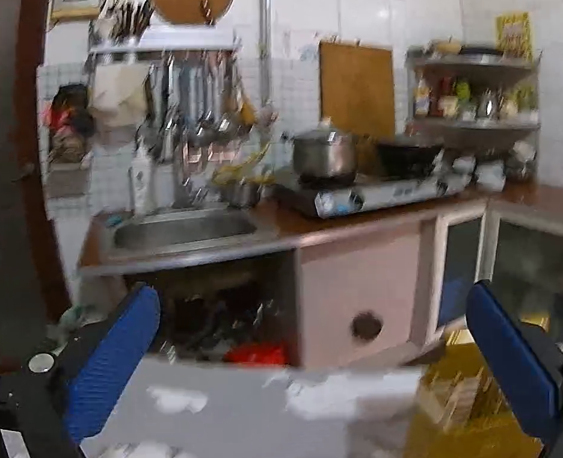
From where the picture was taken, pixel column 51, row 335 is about 1.11 m away.
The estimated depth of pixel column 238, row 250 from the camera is 0.97 m.
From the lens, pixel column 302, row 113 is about 1.57 m away.
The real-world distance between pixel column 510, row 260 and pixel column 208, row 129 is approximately 1.33 m.
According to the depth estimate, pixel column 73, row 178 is 1.26 m from the camera.
